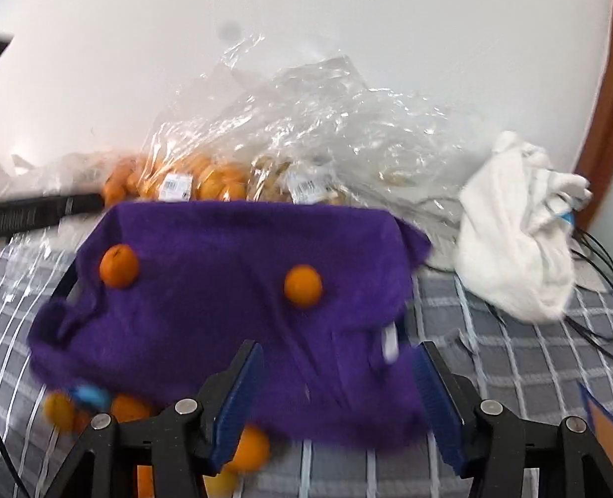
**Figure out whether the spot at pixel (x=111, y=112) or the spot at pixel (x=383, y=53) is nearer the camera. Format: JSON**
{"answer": "spot at pixel (x=383, y=53)"}

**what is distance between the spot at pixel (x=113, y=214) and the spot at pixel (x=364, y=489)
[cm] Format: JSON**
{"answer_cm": 37.6}

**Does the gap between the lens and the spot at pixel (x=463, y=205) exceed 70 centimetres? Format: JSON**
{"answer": false}

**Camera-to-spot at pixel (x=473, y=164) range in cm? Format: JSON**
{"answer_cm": 34.9}

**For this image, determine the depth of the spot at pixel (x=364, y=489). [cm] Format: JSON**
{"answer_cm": 14.7}

